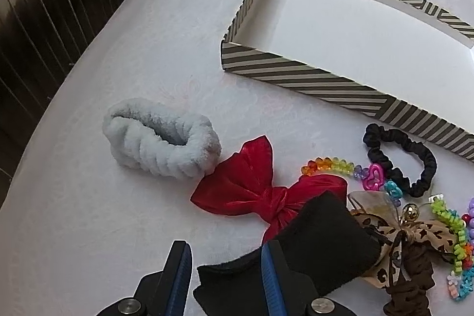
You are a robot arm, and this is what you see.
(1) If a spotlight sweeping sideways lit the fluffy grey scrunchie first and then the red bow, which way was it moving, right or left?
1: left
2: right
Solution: 2
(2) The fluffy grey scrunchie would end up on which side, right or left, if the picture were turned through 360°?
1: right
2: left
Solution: 2
